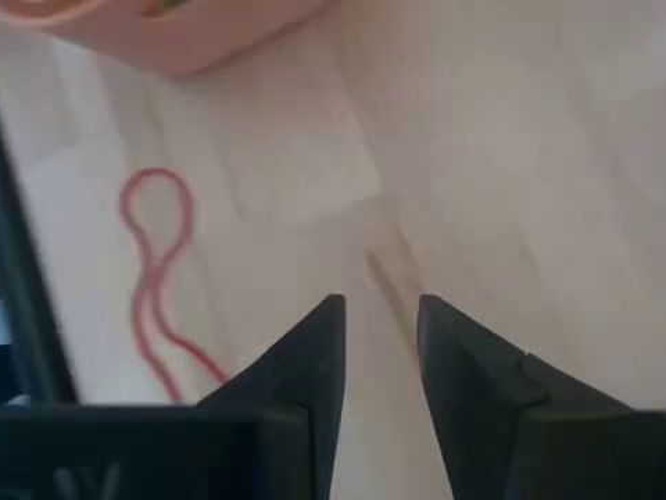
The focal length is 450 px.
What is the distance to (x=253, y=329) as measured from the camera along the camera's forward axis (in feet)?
0.70

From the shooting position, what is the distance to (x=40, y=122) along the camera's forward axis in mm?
246

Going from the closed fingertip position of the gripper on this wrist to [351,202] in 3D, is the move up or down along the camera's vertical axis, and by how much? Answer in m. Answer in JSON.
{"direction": "up", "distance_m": 0.040}

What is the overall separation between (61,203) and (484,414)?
0.804 ft

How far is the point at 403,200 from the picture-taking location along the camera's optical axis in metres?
0.20

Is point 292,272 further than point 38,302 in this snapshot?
No

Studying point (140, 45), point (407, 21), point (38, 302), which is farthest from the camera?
point (38, 302)

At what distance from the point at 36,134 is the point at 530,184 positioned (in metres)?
0.26

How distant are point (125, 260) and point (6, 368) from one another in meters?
0.09

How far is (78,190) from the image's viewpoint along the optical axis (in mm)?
239

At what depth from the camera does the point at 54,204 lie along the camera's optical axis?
0.794 feet

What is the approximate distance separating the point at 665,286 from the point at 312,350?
0.17 meters

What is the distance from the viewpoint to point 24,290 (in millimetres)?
241

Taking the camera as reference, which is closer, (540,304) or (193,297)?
(540,304)

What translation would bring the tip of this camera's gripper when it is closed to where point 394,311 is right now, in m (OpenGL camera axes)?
(0.015, -0.009, -0.089)

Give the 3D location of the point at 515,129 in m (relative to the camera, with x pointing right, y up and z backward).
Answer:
(0.078, 0.051, -0.190)

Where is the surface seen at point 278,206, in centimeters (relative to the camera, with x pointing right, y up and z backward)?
(-2.6, 2.1, -21.3)

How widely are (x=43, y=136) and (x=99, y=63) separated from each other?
51 millimetres

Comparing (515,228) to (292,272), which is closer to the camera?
(515,228)

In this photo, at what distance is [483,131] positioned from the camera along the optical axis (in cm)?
19.3

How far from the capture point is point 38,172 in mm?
245

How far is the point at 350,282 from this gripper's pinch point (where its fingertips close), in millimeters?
95

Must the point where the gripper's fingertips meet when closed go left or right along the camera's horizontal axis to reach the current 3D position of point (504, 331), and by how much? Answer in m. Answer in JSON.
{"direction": "right", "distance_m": 0.060}

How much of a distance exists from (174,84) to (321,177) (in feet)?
0.30

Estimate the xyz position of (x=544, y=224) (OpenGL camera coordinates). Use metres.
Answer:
(0.088, 0.011, -0.186)

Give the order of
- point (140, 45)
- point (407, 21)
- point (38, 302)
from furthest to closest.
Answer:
1. point (38, 302)
2. point (407, 21)
3. point (140, 45)

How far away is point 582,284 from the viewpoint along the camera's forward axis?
181 millimetres
